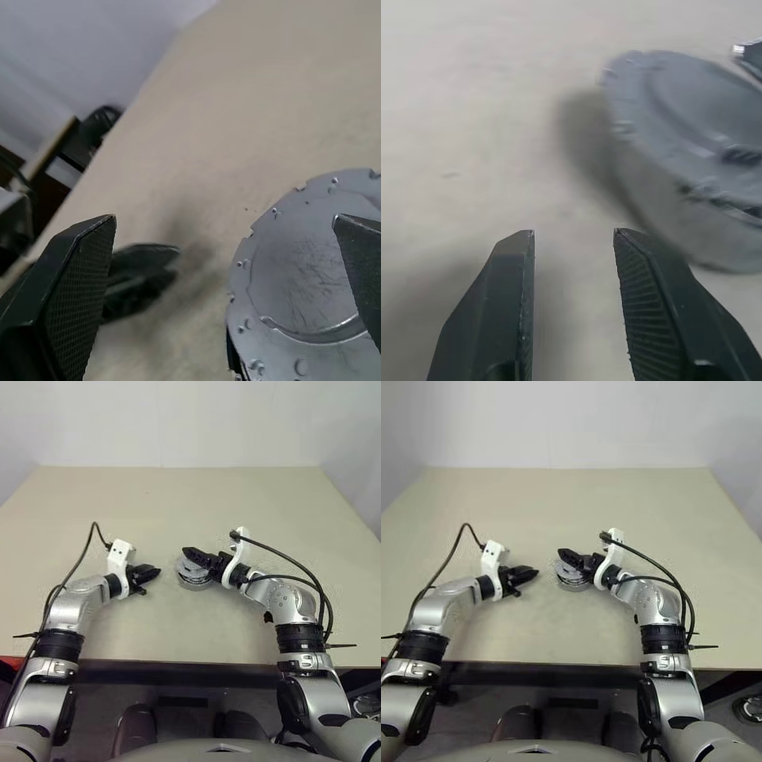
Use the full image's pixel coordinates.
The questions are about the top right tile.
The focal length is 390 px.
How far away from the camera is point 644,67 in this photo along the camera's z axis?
0.166m

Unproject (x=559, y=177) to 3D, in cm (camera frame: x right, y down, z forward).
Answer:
(-0.5, -0.5, 15.5)

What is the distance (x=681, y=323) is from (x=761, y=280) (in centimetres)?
10.5

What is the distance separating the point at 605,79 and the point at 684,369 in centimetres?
12.0

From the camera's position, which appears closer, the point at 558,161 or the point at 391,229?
the point at 391,229

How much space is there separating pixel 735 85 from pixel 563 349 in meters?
0.130

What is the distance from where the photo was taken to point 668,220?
0.138 meters

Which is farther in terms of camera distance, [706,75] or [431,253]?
[706,75]

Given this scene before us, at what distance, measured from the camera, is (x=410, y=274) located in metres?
0.110

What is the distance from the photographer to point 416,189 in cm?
13.0

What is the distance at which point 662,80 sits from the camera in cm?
15.9

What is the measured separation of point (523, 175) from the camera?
15.0cm

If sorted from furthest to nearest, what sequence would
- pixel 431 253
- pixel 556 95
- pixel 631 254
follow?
pixel 556 95, pixel 431 253, pixel 631 254

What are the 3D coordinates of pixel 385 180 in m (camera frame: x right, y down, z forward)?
(-0.064, -0.003, 0.128)

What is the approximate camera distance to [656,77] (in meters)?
0.160

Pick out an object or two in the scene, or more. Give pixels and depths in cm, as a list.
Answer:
- housing (709,225): 12.9 cm

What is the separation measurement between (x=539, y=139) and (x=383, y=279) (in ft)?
0.283

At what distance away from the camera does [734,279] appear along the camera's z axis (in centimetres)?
15.0
